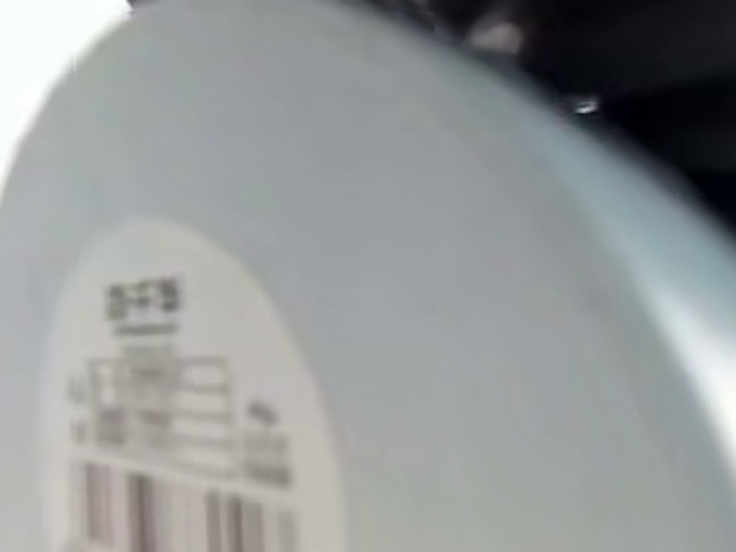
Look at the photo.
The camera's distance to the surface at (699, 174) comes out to 5.7cm.
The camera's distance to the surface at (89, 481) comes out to 8.1cm.
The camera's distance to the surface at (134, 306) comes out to 7.7cm.
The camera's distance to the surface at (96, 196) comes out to 8.0cm.
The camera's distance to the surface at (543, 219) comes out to 4.8cm.
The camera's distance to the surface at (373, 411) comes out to 5.8cm.
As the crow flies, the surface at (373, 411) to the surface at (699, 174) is 4.3cm.
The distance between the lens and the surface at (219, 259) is 6.8cm.
